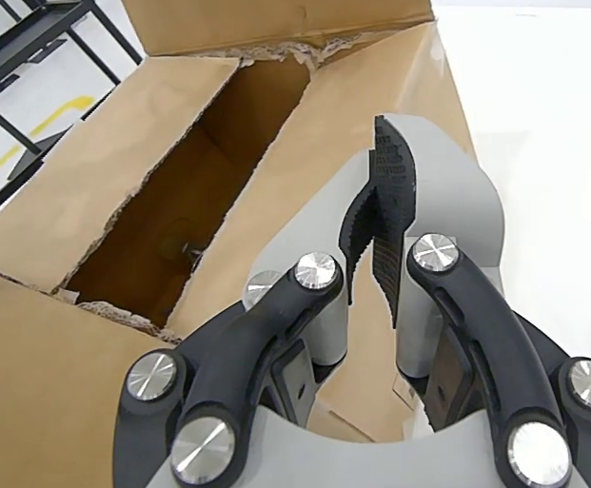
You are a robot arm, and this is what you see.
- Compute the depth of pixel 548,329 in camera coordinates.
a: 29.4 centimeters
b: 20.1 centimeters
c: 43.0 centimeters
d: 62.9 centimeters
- a
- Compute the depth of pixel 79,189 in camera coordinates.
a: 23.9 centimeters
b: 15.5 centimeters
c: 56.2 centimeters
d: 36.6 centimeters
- d
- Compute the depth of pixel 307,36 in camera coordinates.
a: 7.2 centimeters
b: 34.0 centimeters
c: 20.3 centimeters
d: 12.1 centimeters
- b
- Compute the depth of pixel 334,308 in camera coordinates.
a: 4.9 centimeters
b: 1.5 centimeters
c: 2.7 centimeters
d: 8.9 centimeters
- d
